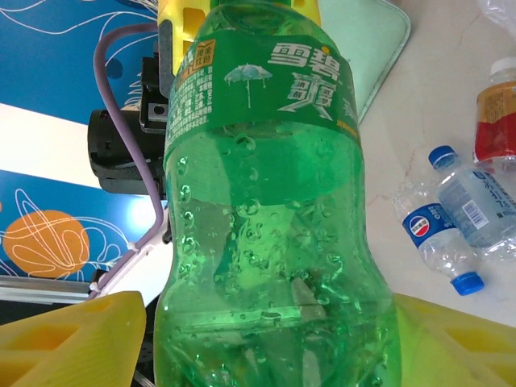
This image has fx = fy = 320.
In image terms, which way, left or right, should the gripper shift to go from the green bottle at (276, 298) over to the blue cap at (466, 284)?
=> right
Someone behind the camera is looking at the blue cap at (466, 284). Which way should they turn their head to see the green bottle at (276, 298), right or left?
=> left
